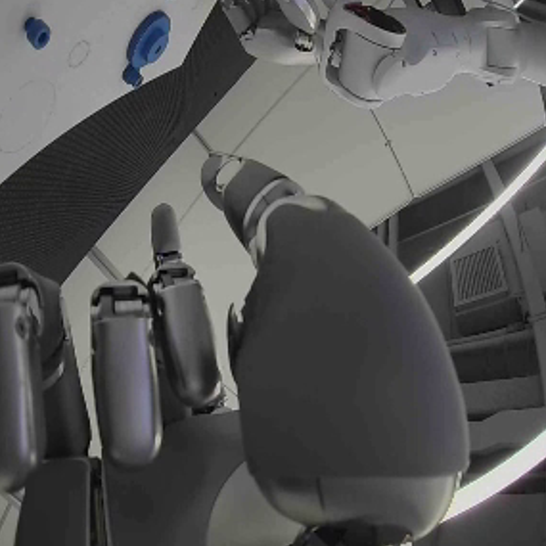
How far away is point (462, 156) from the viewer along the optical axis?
1.233 metres

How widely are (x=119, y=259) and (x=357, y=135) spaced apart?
4.392 feet

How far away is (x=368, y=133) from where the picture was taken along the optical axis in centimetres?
122.5

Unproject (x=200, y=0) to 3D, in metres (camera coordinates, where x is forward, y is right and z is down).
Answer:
(0.263, -0.088, -0.295)

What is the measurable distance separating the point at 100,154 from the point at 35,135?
242 millimetres

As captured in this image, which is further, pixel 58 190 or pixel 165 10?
pixel 58 190

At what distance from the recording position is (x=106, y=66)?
0.202m

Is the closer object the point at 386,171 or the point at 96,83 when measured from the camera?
the point at 96,83

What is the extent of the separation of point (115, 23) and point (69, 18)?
0.063m

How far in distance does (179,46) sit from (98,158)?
0.221m

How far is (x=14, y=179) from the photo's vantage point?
0.185 meters

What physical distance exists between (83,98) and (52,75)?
0.072 meters

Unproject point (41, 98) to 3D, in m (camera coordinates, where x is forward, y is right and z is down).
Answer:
(0.144, -0.197, -0.123)

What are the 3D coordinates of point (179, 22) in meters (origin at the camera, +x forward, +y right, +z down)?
(0.265, -0.116, -0.270)

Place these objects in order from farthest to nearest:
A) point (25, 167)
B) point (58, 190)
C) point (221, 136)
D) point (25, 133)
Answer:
point (221, 136) → point (58, 190) → point (25, 167) → point (25, 133)

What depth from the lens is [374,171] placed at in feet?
4.222

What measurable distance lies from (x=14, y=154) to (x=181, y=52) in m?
0.299

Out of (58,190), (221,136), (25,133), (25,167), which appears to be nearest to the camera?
(25,133)

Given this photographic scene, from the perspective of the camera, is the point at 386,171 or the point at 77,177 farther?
the point at 386,171

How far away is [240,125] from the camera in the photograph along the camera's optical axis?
1165mm

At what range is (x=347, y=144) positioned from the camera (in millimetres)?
1229

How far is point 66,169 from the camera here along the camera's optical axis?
0.298 meters

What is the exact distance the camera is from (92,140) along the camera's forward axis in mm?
323
